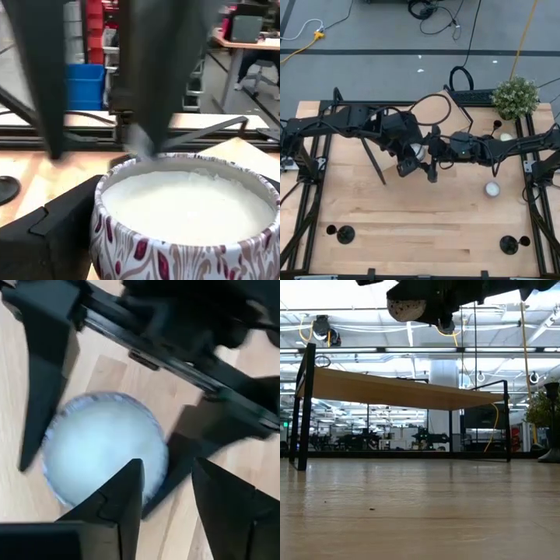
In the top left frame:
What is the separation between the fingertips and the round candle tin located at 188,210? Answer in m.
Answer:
roughly 0.024 m
